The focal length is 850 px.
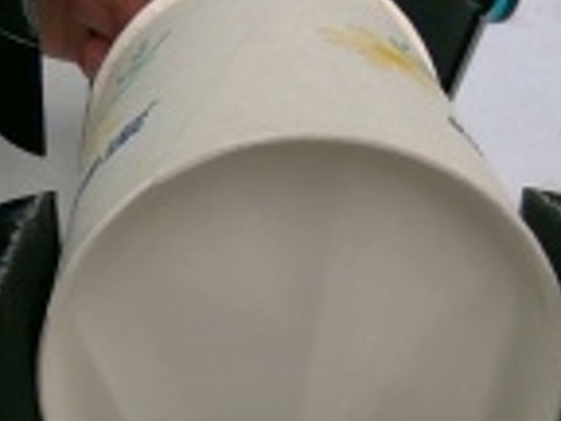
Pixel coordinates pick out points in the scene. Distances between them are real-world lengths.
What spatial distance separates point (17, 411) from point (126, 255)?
0.066 ft

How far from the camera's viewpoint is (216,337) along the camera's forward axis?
7.9cm

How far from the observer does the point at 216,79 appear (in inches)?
3.54

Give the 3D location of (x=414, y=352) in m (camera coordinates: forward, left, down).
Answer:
(0.081, -0.013, 0.014)

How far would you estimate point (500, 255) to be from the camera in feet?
0.260

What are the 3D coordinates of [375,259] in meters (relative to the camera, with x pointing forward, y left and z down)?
(0.078, -0.009, 0.005)

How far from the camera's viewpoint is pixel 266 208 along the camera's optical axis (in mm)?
76

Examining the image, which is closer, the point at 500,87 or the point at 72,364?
the point at 72,364

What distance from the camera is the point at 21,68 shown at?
5.29 inches

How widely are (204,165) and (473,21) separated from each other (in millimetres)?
95

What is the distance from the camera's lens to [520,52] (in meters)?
0.381

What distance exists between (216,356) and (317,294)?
1.1cm

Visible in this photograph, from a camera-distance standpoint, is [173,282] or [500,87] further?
[500,87]

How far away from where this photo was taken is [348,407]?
0.082 metres

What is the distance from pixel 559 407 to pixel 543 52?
0.320 metres

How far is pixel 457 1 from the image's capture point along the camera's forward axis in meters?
0.157

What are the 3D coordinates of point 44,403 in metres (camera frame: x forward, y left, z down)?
(0.081, 0.023, 0.019)

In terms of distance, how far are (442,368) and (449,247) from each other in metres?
0.012

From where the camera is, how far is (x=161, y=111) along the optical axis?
0.089 m

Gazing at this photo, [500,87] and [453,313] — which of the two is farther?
[500,87]
